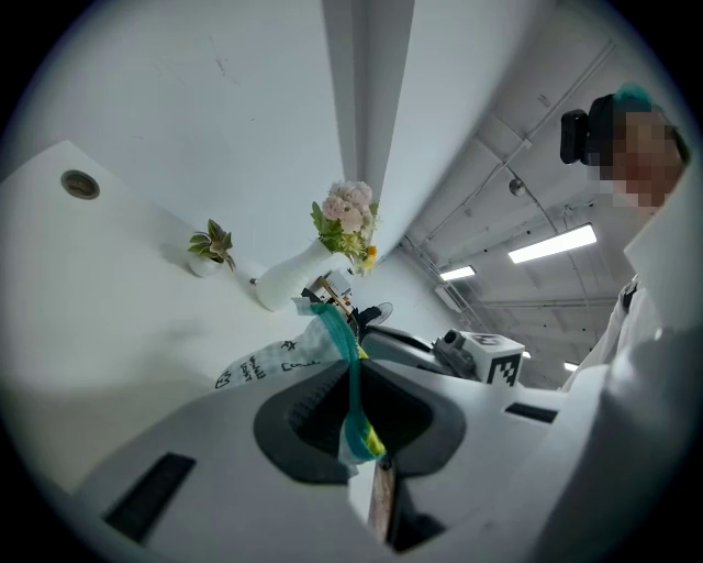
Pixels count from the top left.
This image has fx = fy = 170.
Query: How far is the point at (355, 381) from the point at (352, 184)? (in mm) Use a full sentence.
Result: The vector from the point at (355, 381) to the point at (352, 184) has a length of 331 mm.
Query: Which is nearer to us in this shot, the point at (342, 262) or the point at (443, 362)? Use a full sentence.
Result: Of the point at (342, 262) and the point at (443, 362), the lower depth value goes to the point at (443, 362).
Query: the point at (355, 381) further than 140 mm from cam
Result: No
Query: Taking depth into account, what's the distance between the point at (443, 362) and the point at (404, 273)? (in mm) Use a full sentence.
Result: The point at (443, 362) and the point at (404, 273) are 5254 mm apart.
Query: Which is closer: the point at (352, 184), the point at (388, 257)? Use a full sentence.
Result: Between the point at (388, 257) and the point at (352, 184), the nearer to the camera turns out to be the point at (352, 184).
